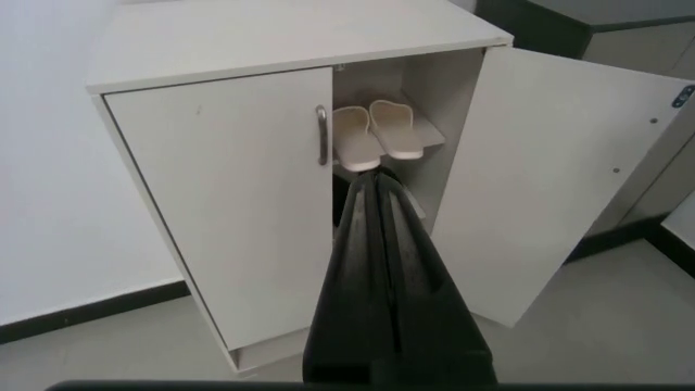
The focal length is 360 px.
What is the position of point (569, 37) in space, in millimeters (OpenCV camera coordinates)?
(357, -259, 557)

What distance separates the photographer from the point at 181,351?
94.2cm

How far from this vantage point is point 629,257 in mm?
1296

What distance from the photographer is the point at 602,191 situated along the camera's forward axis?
565 millimetres

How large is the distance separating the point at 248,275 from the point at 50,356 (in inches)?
28.27

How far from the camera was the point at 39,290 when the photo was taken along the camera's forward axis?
860mm

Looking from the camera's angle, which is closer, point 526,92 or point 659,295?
point 526,92

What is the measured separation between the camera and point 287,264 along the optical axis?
644mm

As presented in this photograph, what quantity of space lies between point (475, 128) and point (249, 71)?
0.371 metres

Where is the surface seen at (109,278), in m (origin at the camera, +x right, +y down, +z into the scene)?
(-0.610, 0.203, 0.908)

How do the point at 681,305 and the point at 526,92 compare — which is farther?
the point at 681,305

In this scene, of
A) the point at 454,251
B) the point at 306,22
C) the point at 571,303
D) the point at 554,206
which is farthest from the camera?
the point at 571,303

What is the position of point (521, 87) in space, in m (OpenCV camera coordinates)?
(0.254, -0.162, 0.506)

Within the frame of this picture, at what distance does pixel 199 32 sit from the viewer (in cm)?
41.7

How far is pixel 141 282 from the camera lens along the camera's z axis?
956 mm

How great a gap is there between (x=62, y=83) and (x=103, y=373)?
706 mm

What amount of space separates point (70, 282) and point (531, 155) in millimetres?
1070

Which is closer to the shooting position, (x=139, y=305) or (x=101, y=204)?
(x=101, y=204)

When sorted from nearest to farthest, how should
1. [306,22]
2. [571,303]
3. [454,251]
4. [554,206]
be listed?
[306,22]
[554,206]
[454,251]
[571,303]

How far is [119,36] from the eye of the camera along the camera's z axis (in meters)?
0.405

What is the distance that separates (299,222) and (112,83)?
0.318 metres

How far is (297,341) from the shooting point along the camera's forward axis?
37.20 inches

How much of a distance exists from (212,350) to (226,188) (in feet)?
2.182
